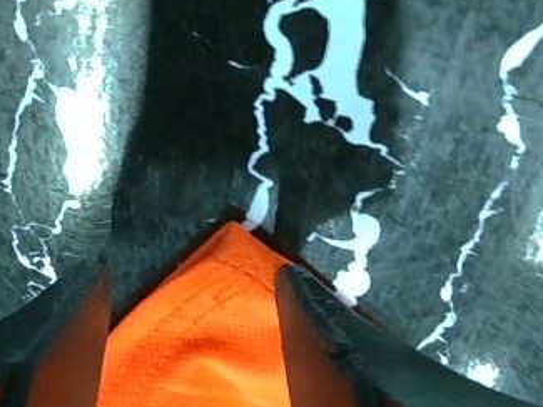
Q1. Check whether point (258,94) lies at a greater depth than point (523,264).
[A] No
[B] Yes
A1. [A]

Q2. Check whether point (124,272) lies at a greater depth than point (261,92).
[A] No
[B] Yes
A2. [B]

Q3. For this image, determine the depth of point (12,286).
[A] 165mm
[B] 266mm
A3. [A]

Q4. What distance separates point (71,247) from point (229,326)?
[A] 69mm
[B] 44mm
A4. [B]

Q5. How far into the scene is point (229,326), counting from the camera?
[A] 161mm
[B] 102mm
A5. [A]

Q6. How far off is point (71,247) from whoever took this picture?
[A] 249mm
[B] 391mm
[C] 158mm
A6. [C]

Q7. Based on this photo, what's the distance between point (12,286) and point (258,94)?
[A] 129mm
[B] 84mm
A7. [B]

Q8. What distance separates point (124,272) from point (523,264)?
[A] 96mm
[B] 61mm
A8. [A]

